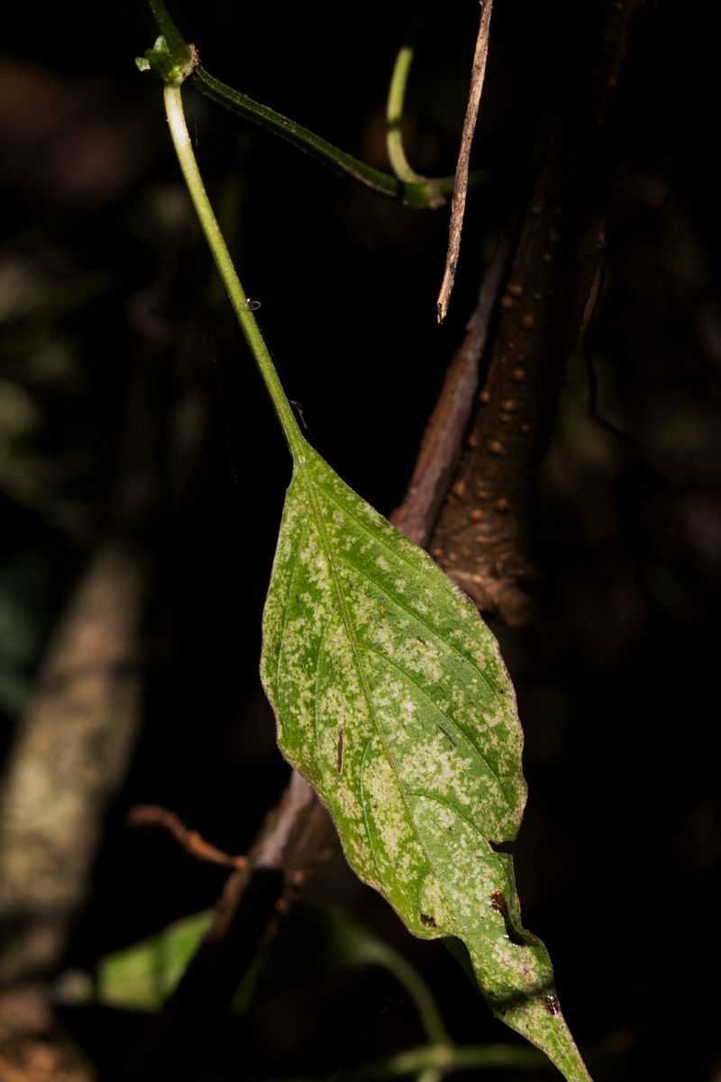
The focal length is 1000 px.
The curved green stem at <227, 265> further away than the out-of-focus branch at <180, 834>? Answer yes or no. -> no
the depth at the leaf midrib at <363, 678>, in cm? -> approximately 16 centimeters
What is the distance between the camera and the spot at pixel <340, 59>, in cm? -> approximately 30 centimeters
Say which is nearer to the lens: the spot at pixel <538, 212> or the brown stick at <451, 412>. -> the spot at pixel <538, 212>
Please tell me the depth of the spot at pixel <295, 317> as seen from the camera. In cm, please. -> approximately 31 centimeters
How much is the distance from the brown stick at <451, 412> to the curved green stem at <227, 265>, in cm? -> approximately 6 centimeters
